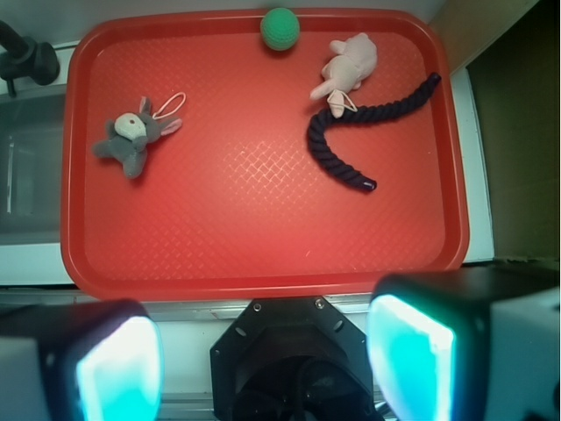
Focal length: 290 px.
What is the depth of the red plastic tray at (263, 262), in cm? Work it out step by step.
Actual size: about 40.8 cm
Edges: (63, 161), (457, 146)
Apparent size = sqrt((457 - 63)^2 + (161 - 146)^2) = 394 px
Distance from the camera = focal length * actual size / apparent size = 290 * 40.8 / 394 = 30.0 cm
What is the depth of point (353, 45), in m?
0.28
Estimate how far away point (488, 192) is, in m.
0.31
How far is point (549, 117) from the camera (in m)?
0.23
